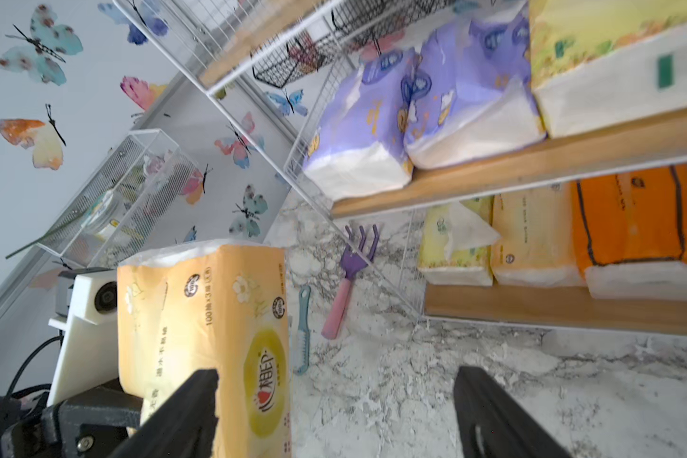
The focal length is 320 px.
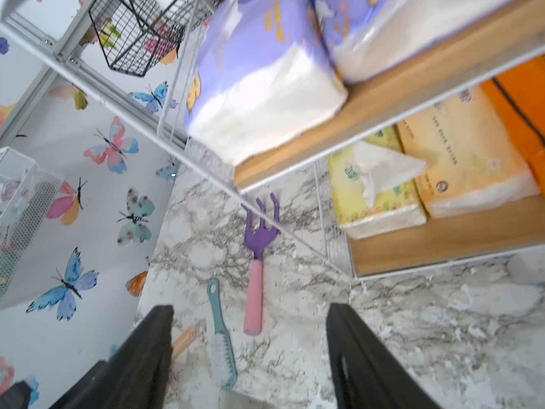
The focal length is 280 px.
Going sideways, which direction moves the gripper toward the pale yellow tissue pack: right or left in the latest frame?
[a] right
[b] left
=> a
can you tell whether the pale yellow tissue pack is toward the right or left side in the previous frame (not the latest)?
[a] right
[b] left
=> b
